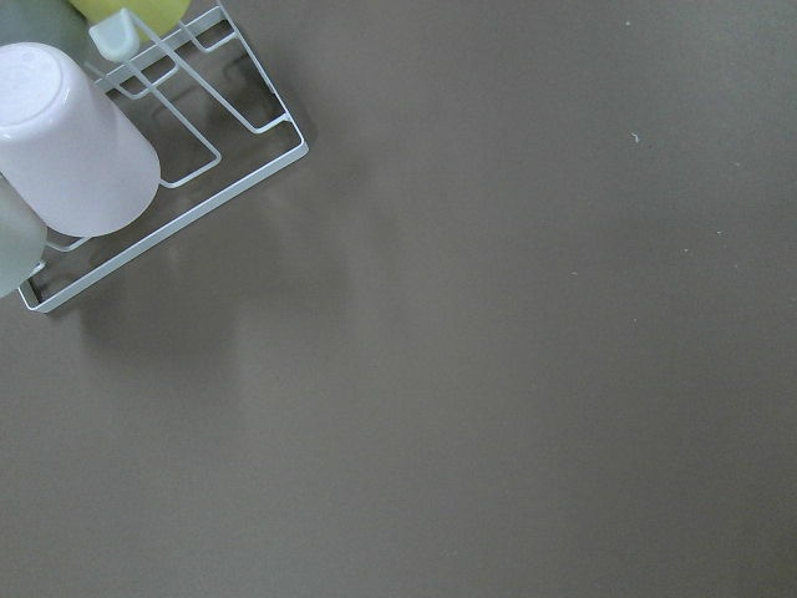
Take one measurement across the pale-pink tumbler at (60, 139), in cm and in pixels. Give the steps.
Real span ≈ 6.4 cm
Endpoints: (13, 183), (107, 97)
Span in the image = √((107 - 13)² + (183 - 97)²) = 127 px
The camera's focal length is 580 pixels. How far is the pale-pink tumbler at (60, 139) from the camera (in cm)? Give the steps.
Distance = focal length × real span / span in the image = 580 × 6.4 / 127 = 29.2 cm
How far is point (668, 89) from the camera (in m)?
0.404
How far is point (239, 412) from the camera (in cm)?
39.4
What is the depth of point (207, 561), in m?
0.380
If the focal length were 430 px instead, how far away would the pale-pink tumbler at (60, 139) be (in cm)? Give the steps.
Distance = focal length × real span / span in the image = 430 × 6.4 / 127 = 21.7 cm
